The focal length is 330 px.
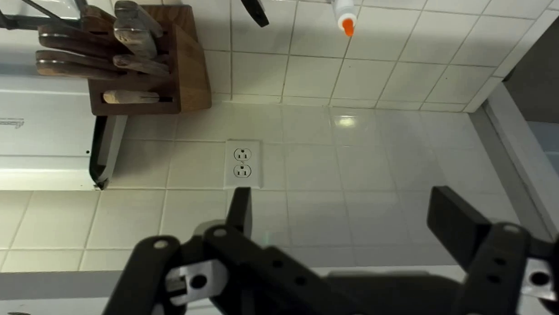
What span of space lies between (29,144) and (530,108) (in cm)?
298.2

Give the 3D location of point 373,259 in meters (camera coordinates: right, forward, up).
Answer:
(0.163, 0.578, -0.177)

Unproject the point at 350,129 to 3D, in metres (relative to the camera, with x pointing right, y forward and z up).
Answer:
(0.159, 0.743, 0.063)

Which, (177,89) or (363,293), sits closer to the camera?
(363,293)

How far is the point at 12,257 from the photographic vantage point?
1.670 ft

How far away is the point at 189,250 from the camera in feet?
0.374

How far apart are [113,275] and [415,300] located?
23.2cm

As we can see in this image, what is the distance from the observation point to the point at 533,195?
2.281ft

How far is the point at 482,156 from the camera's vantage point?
2.460 ft

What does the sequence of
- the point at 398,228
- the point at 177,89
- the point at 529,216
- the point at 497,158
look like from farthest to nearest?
the point at 497,158
the point at 529,216
the point at 398,228
the point at 177,89

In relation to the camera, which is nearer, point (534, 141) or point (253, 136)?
point (253, 136)

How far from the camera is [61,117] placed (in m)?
0.516

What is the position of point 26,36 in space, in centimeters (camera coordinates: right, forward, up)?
(-44.6, 58.9, 21.4)

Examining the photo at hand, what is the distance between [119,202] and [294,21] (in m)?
0.441

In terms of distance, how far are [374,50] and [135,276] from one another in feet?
2.131

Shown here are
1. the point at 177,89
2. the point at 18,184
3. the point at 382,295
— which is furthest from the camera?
the point at 18,184

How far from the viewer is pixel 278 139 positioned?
0.698 metres

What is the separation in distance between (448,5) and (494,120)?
1.207 ft

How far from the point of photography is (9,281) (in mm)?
241

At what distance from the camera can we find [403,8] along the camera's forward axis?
0.583 m

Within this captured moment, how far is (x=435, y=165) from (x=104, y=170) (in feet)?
2.115

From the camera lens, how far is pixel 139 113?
0.435 metres
